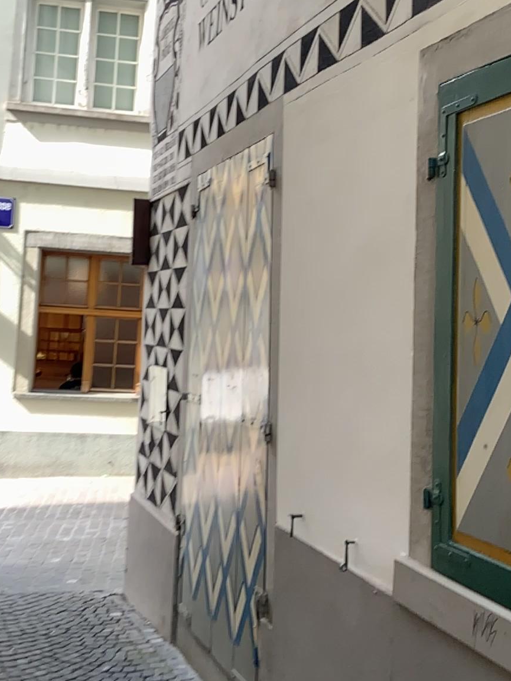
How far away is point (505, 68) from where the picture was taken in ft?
8.56

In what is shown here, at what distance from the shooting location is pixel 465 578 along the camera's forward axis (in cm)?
279

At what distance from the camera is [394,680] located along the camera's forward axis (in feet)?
10.4

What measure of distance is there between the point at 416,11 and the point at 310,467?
1.88m

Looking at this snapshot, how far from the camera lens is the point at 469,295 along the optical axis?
2802mm

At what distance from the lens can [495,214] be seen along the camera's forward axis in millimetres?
2649

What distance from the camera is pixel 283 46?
170 inches

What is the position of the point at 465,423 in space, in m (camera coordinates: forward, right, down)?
(2.81, 0.63, 0.25)

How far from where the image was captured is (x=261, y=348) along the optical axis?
15.0ft

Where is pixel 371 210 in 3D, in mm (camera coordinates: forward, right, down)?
(3438, 430, -479)

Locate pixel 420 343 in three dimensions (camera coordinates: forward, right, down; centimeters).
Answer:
(307, 54, 1)

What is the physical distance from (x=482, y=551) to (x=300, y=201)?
1.90 meters

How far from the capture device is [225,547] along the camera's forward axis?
4.93 meters

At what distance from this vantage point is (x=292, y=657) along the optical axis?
13.4 ft
